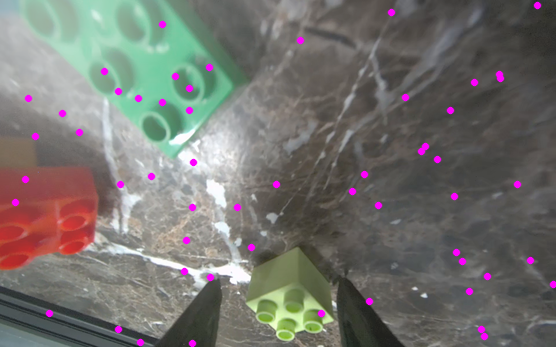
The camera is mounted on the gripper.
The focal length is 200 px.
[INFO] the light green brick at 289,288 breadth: 4 centimetres
